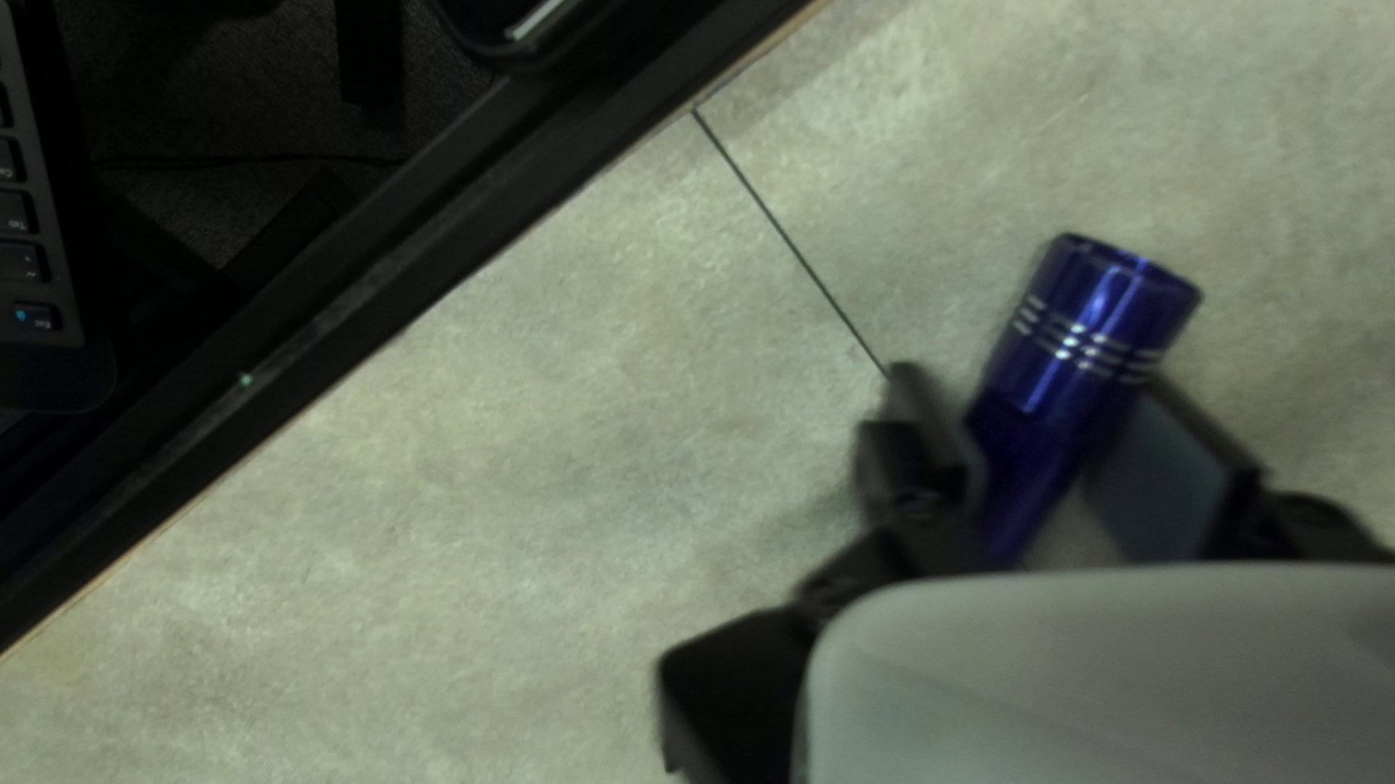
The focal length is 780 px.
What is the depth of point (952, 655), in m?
0.074
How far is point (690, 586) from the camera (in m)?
0.180
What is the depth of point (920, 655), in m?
0.074
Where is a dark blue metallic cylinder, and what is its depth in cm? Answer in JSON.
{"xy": [1106, 305], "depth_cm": 12.8}
